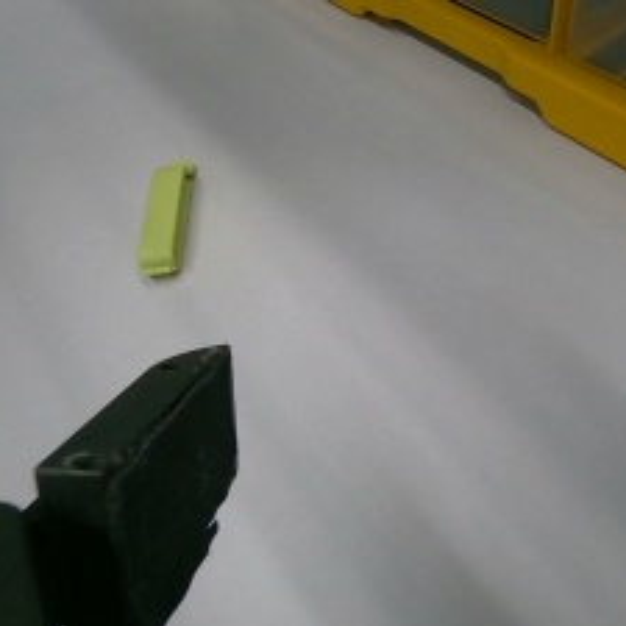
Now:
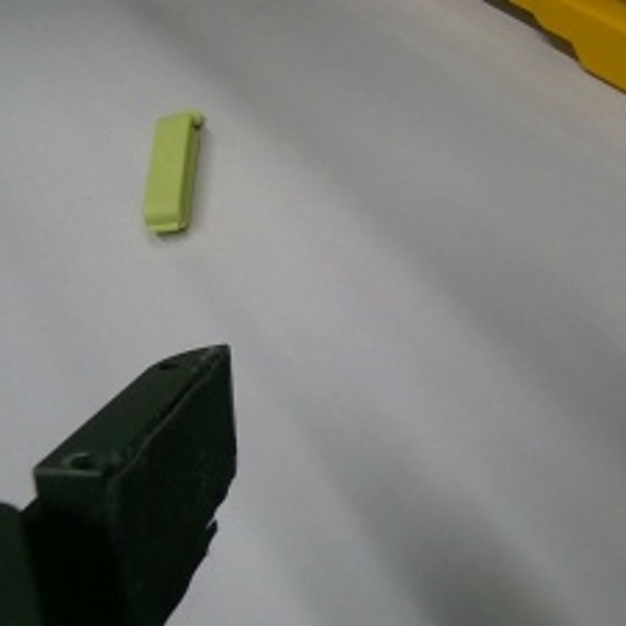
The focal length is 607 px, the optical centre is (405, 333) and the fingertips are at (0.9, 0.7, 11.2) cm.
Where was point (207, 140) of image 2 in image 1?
[199, 189]
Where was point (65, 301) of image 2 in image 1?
[62, 338]
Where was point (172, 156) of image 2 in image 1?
[166, 204]
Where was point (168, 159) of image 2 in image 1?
[162, 208]
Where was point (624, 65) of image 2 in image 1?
[583, 122]
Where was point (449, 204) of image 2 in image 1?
[424, 250]
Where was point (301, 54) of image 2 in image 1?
[288, 109]
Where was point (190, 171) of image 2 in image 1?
[183, 218]
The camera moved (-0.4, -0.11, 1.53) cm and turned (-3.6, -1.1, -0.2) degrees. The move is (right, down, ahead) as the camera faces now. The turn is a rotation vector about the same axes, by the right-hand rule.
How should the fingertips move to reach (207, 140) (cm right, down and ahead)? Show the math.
In image 1: (199, 189)
Lens distortion: small
Without the rotation = (199, 189) rotated by (3.6, 1.1, 0.2) degrees = (209, 148)
Disparity in y = 148 - 140 = 8 px, too small to triangulate
Depth: about 24.3 cm
Right of the camera = (x - centre x) * depth / focal length = (207 - 405) * 24.3 / 607 = -7.9 cm
Down from the camera = (y - centre y) * depth / focal length = (140 - 333) * 24.3 / 607 = -7.7 cm
Offset = (right, down, depth) - fingertips = (-7.9, -7.7, 24.3) - (0.9, 0.7, 11.2) = (-8.8, -8.4, 13.1) cm
Would the fingertips close on that exact spot? no
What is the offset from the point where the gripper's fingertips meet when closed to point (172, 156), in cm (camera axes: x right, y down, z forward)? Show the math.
In image 1: (166, 204)
Lens distortion: small
Without the rotation = (166, 204) rotated by (3.6, 1.1, 0.2) degrees = (176, 164)
Disparity in y = 164 - 156 = 8 px, too small to triangulate
Depth: about 22.5 cm
Right of the camera = (x - centre x) * depth / focal length = (172 - 405) * 22.5 / 607 = -8.6 cm
Down from the camera = (y - centre y) * depth / focal length = (156 - 333) * 22.5 / 607 = -6.6 cm
Offset = (right, down, depth) - fingertips = (-8.6, -6.6, 22.5) - (0.9, 0.7, 11.2) = (-9.5, -7.3, 11.3) cm
Would the fingertips close on that exact spot? no
